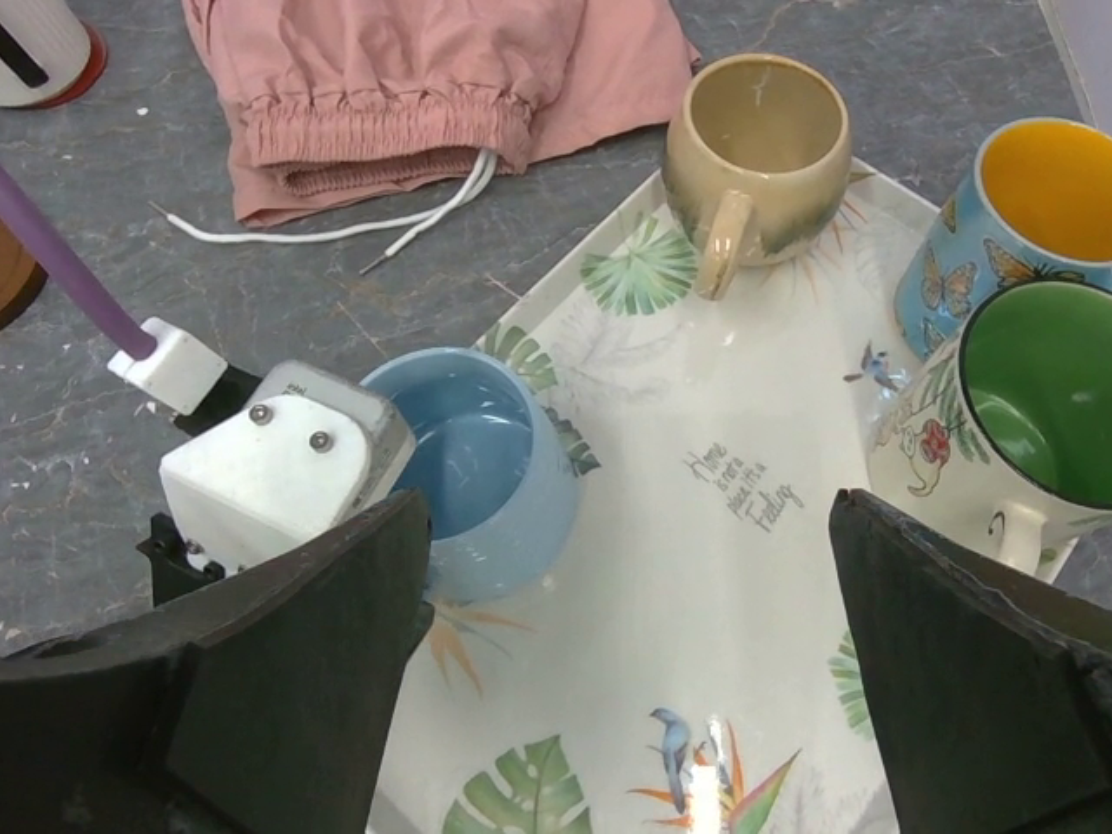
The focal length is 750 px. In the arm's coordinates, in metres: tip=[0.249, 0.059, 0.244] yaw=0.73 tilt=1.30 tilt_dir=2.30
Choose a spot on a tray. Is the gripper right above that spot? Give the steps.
Tray: pixel (673, 643)
Going straight down, the gripper lands at: (631, 645)
Gap right in the image ≈ 0.021 m
Gap up in the image ≈ 0.000 m
Image right, in the arm's axes = (cos(yaw), sin(yaw)) = (cos(0.73), sin(0.73)) = (0.745, 0.667)
Image up, in the arm's axes = (-sin(yaw), cos(yaw)) = (-0.667, 0.745)
Move = gap right × image right + gap up × image up = 0.021 × (0.745, 0.667) + 0.000 × (-0.667, 0.745) = (0.016, 0.014) m
Goal = tip + move = (0.249, 0.059) + (0.016, 0.014) = (0.265, 0.073) m
Length of the move = √(0.016² + 0.014²) = 0.021 m
Lined up (within 0.02 m)? 0.021 ≥ 0.02, so no
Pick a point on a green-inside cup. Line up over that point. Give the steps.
Green-inside cup: pixel (1086, 403)
Going straight down, the gripper lands at: (631, 645)
Gap right in the image ≈ 0.215 m
Gap up in the image ≈ 0.104 m
Image right, in the arm's axes = (cos(yaw), sin(yaw)) = (cos(0.73), sin(0.73)) = (0.745, 0.667)
Image up, in the arm's axes = (-sin(yaw), cos(yaw)) = (-0.667, 0.745)
Move = gap right × image right + gap up × image up = 0.215 × (0.745, 0.667) + 0.104 × (-0.667, 0.745) = (0.091, 0.221) m
Goal = tip + move = (0.249, 0.059) + (0.091, 0.221) = (0.340, 0.280) m
Length of the move = √(0.091² + 0.221²) = 0.239 m
Already lined up (within 0.02 m)? 0.239 ≥ 0.02, so no
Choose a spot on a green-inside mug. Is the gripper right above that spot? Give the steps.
Green-inside mug: pixel (1046, 424)
Going straight down, the gripper lands at: (631, 645)
Gap right in the image ≈ 0.212 m
Gap up in the image ≈ 0.107 m
Image right, in the arm's axes = (cos(yaw), sin(yaw)) = (cos(0.73), sin(0.73)) = (0.745, 0.667)
Image up, in the arm's axes = (-sin(yaw), cos(yaw)) = (-0.667, 0.745)
Move = gap right × image right + gap up × image up = 0.212 × (0.745, 0.667) + 0.107 × (-0.667, 0.745) = (0.087, 0.221) m
Goal = tip + move = (0.249, 0.059) + (0.087, 0.221) = (0.336, 0.280) m
Length of the move = √(0.087² + 0.221²) = 0.238 m
Lined up (within 0.02 m)? 0.238 ≥ 0.02, so no
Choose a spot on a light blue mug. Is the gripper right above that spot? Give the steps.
Light blue mug: pixel (1052, 212)
Going straight down, the gripper lands at: (631, 645)
Gap right in the image ≈ 0.209 m
Gap up in the image ≈ 0.199 m
Image right, in the arm's axes = (cos(yaw), sin(yaw)) = (cos(0.73), sin(0.73)) = (0.745, 0.667)
Image up, in the arm's axes = (-sin(yaw), cos(yaw)) = (-0.667, 0.745)
Move = gap right × image right + gap up × image up = 0.209 × (0.745, 0.667) + 0.199 × (-0.667, 0.745) = (0.023, 0.288) m
Goal = tip + move = (0.249, 0.059) + (0.023, 0.288) = (0.272, 0.347) m
Length of the move = √(0.023² + 0.288²) = 0.289 m
Lined up (within 0.02 m)? 0.289 ≥ 0.02, so no
